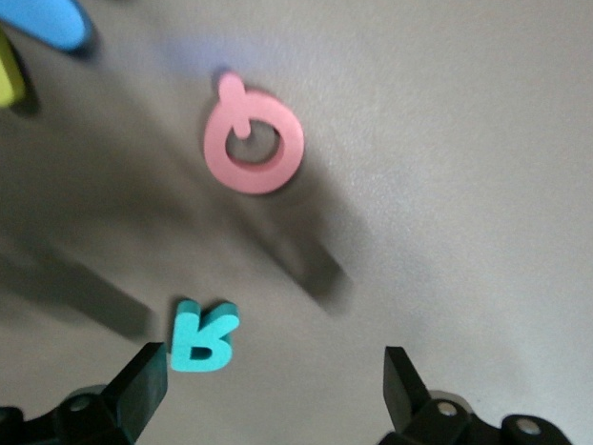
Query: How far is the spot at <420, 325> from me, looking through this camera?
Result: 18.5 cm
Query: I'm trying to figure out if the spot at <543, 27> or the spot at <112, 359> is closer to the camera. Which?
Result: the spot at <543, 27>
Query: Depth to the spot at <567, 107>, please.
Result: 14.2 cm
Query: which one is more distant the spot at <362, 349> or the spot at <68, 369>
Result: the spot at <362, 349>
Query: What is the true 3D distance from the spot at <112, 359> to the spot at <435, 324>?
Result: 15.3 cm
